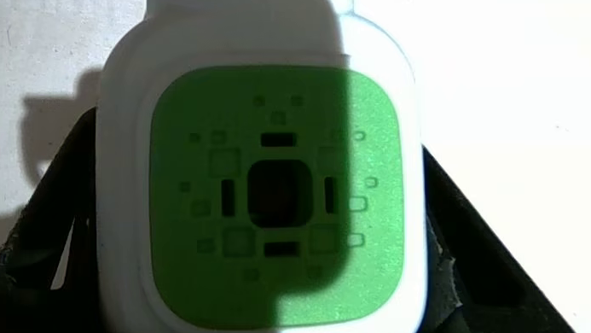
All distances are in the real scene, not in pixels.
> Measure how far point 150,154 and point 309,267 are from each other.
Estimated: 2.7cm.
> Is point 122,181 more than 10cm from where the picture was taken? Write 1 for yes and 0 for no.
0
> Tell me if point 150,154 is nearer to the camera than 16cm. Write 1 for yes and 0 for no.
1
